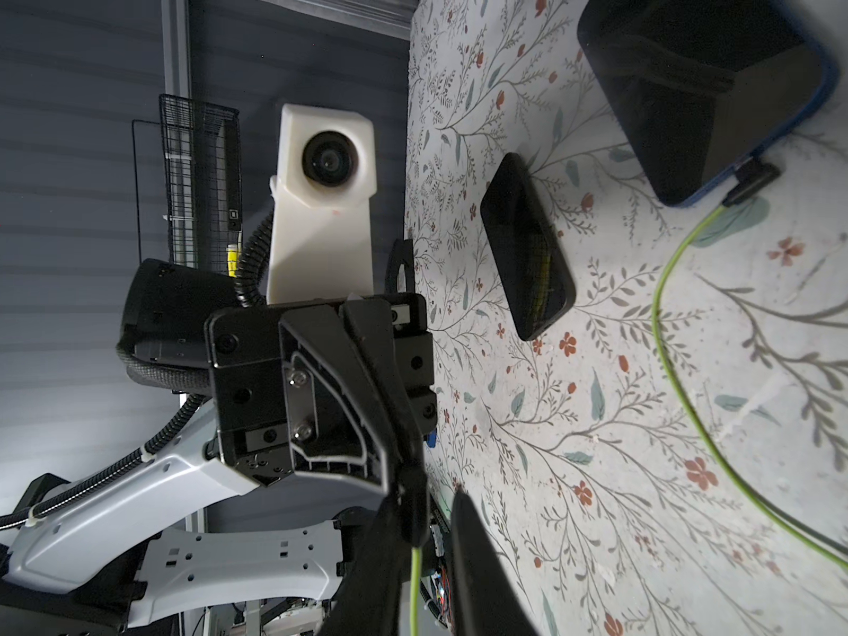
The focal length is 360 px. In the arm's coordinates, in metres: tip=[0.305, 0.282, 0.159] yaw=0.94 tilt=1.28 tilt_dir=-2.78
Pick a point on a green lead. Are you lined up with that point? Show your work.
Green lead: at (663, 278)
Spot straight below the gripper: (777, 460)
Error right in the picture ≈ -0.042 m
Error up in the picture ≈ 0.076 m
Picture right, in the arm's axes = (cos(yaw), sin(yaw)) = (cos(0.94), sin(0.94)) = (0.590, 0.808)
Picture up, in the arm's axes = (-sin(yaw), cos(yaw)) = (-0.808, 0.590)
Move = error right * picture right + error up * picture up = -0.042 * (0.590, 0.808) + 0.076 * (-0.808, 0.590) = (-0.086, 0.011) m
New position = tip + move = (0.305, 0.282) + (-0.086, 0.011) = (0.219, 0.293) m
Length of the move = sqrt((-0.086)^2 + 0.011^2) = 0.087 m
Lined up (within 0.02 m)? 0.087 >= 0.02, so no
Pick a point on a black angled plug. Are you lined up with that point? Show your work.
Black angled plug: at (756, 178)
Spot straight below the gripper: (777, 460)
Error right in the picture ≈ 0.003 m
Error up in the picture ≈ 0.108 m
Picture right, in the arm's axes = (cos(yaw), sin(yaw)) = (cos(0.94), sin(0.94)) = (0.590, 0.808)
Picture up, in the arm's axes = (-sin(yaw), cos(yaw)) = (-0.808, 0.590)
Move = error right * picture right + error up * picture up = 0.003 * (0.590, 0.808) + 0.108 * (-0.808, 0.590) = (-0.085, 0.066) m
New position = tip + move = (0.305, 0.282) + (-0.085, 0.066) = (0.220, 0.348) m
Length of the move = sqrt((-0.085)^2 + 0.066^2) = 0.108 m
Lined up (within 0.02 m)? 0.108 >= 0.02, so no
